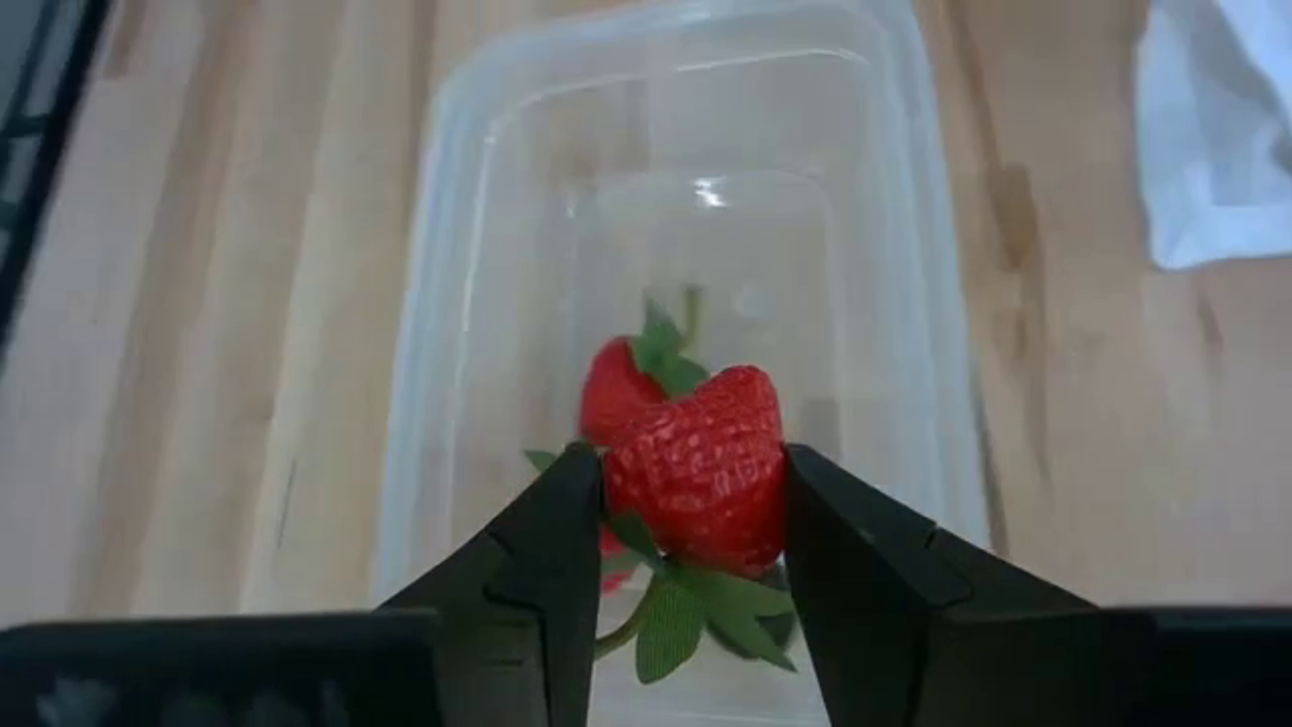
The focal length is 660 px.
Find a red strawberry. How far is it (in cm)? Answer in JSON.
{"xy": [693, 465], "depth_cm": 9.8}
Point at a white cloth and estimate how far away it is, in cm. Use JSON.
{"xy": [1214, 104], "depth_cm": 16.2}
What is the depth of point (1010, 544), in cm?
15.7
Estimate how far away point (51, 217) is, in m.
0.284
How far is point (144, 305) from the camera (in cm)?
25.4
